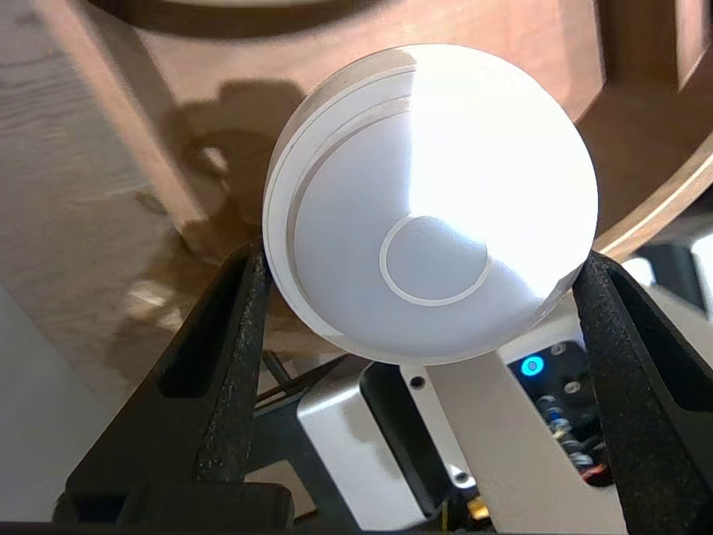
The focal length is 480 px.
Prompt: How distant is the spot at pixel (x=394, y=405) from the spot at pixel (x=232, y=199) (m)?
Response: Around 0.185 metres, point to point.

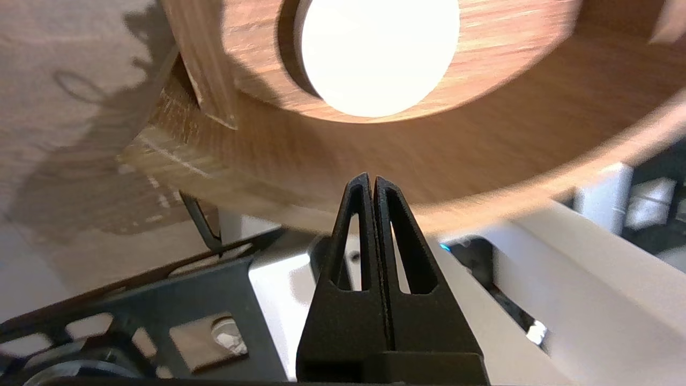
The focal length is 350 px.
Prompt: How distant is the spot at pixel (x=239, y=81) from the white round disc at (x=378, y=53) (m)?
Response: Around 0.090 metres, point to point.

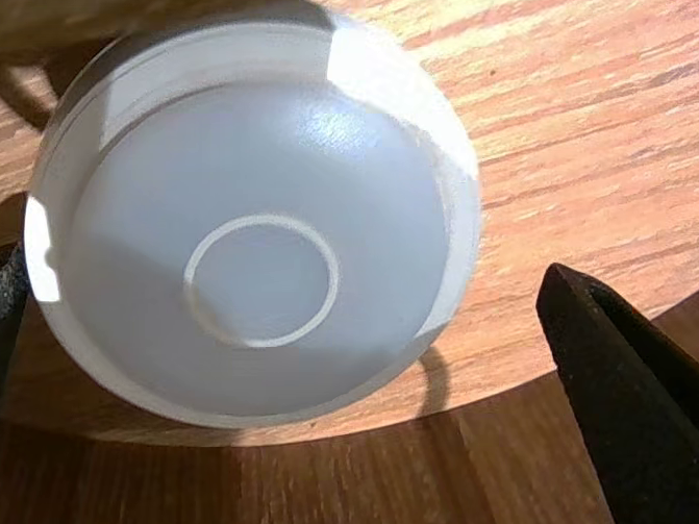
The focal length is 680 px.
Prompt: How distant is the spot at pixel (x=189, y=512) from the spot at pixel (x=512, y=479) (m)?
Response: Around 0.090 metres, point to point.

